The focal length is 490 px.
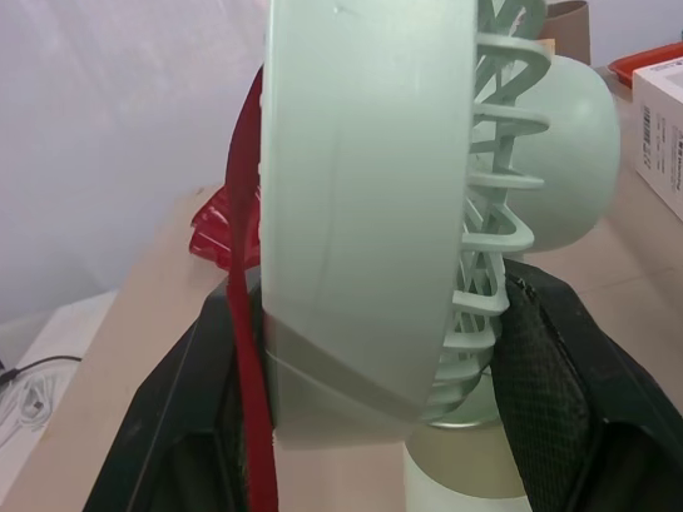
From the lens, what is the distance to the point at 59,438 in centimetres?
33.4

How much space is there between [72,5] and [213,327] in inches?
29.90

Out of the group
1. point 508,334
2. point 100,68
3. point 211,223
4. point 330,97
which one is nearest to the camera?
point 330,97

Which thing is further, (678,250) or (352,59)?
(678,250)

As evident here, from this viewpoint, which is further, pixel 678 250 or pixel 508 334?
pixel 678 250

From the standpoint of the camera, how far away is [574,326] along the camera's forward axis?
67mm

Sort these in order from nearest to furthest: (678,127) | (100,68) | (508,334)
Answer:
(508,334) → (678,127) → (100,68)

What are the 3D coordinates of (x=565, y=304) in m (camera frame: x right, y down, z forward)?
(0.033, 0.007, 0.070)

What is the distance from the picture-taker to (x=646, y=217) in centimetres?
33.6

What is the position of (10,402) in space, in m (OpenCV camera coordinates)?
(-0.383, 0.170, 0.572)

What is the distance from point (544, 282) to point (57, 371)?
0.645 metres

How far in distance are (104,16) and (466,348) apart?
75.6 centimetres

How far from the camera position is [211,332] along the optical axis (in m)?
0.068

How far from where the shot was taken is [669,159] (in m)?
0.320

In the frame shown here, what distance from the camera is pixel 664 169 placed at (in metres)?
0.329

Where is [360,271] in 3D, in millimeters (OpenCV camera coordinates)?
(2, 2, 61)

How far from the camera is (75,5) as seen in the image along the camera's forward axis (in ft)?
2.132

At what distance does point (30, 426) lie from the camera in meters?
0.521

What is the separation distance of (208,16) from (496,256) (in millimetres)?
703

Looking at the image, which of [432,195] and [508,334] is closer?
[432,195]

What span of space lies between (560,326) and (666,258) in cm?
29.0

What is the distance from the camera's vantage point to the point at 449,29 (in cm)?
5.9
